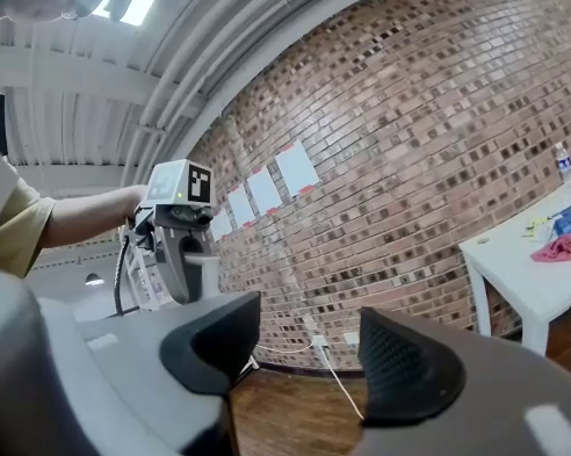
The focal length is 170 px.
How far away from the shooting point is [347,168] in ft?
2.76

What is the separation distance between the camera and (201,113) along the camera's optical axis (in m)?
1.50

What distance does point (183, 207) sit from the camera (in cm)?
24.8

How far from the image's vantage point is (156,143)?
158.0cm

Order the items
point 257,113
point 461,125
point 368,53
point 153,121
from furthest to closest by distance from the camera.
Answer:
point 153,121 → point 257,113 → point 368,53 → point 461,125

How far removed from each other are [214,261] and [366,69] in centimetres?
113.1

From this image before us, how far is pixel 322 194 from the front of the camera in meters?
0.94

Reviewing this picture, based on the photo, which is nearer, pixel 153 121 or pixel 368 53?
pixel 368 53

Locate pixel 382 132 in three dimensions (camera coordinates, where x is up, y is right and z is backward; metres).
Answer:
(0.466, 0.471, -0.706)

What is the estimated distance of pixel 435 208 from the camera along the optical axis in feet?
2.08

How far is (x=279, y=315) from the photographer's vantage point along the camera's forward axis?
1.29 meters

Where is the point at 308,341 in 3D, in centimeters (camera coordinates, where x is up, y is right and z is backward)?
(-83.7, 14.7, -117.8)

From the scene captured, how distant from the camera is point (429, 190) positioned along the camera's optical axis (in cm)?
63.5

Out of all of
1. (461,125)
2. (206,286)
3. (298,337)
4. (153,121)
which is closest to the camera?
(206,286)

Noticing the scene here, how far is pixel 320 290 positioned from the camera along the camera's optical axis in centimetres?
104.9

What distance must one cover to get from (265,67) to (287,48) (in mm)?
222

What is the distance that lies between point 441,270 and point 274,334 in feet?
4.21

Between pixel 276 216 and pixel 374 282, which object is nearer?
pixel 374 282

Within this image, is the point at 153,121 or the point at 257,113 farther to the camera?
the point at 153,121

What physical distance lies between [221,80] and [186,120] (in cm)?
71.3

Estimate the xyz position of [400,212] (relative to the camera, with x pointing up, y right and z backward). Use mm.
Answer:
(64, 550, -730)

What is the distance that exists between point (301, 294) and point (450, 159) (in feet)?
3.74

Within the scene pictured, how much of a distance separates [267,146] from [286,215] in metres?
0.48
